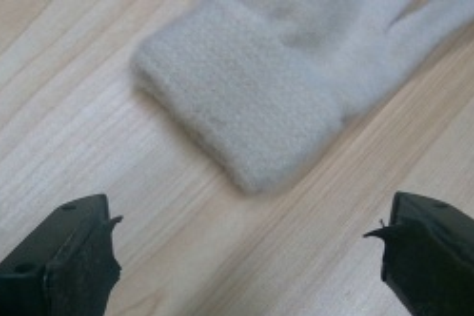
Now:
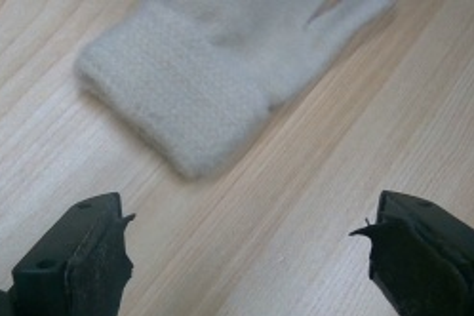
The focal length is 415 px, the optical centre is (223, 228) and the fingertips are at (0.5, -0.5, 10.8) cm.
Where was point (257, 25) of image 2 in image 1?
[334, 26]
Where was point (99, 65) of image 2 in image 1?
[159, 61]
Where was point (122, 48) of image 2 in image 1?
[185, 43]
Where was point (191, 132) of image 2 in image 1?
[255, 141]
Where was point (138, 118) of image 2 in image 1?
[196, 122]
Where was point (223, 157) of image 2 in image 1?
[288, 171]
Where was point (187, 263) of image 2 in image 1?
[240, 288]
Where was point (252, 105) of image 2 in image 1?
[324, 115]
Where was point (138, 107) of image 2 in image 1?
[198, 110]
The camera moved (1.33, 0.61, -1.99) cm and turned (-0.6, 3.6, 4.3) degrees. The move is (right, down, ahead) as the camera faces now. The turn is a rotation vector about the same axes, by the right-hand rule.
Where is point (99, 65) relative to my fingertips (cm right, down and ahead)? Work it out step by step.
Match in image 1: (159, 61)
Lens distortion: small
Corrected for the turn = (159, 61) rotated by (0.6, -3.6, -4.3) degrees = (119, 60)
Disparity in x = 119 - 99 = 20 px
Pixels from centre = 119 - 223 = -104 px
Depth = (focal length · move right - pixels from centre · move ahead) / disparity = (415 · 1.33 - (-104) · (-1.99)) / 20 = (551.95 - 206.96) / 20 = 344.99 / 20 = 17.2 cm
Right of the camera = (x - centre x) · depth / focal length = (99 - 223) · 17.2 / 415 = -5.1 cm
Down from the camera = (y - centre y) · depth / focal length = (65 - 228) · 17.2 / 415 = -6.8 cm
Offset = (right, down, depth) - fingertips = (-5.1, -6.8, 17.2) - (0.5, -0.5, 10.8) = (-5.6, -6.3, 6.4) cm
Between the fingers? no
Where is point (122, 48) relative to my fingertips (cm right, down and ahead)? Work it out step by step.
Match in image 1: (185, 43)
Lens distortion: small
Corrected for the turn = (185, 43) rotated by (0.6, -3.6, -4.3) degrees = (144, 41)
Disparity in x = 144 - 122 = 22 px
Pixels from centre = 144 - 223 = -79 px
Depth = (focal length · move right - pixels from centre · move ahead) / disparity = (415 · 1.33 - (-79) · (-1.99)) / 22 = (551.95 - 157.21) / 22 = 394.74 / 22 = 17.9 cm
Right of the camera = (x - centre x) · depth / focal length = (122 - 223) · 17.9 / 415 = -4.4 cm
Down from the camera = (y - centre y) · depth / focal length = (48 - 228) · 17.9 / 415 = -7.8 cm
Offset = (right, down, depth) - fingertips = (-4.4, -7.8, 17.9) - (0.5, -0.5, 10.8) = (-4.9, -7.3, 7.1) cm
Between the fingers? no
